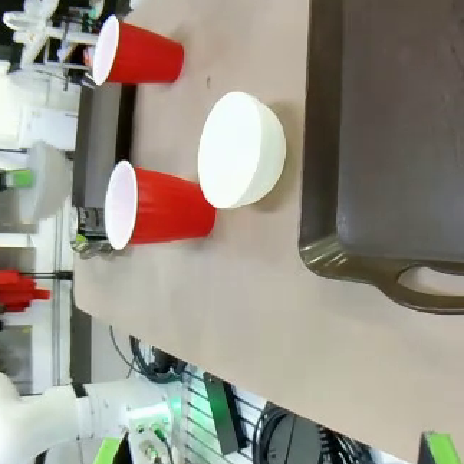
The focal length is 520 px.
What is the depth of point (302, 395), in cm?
47.4
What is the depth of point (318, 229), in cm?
42.8
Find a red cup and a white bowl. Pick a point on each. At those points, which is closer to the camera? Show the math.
Red cup: at (152, 207), depth ≈ 53.8 cm
White bowl: at (242, 142), depth ≈ 46.6 cm
Compare the depths: 46.6 < 53.8
Closer: white bowl
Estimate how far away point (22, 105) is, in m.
3.545
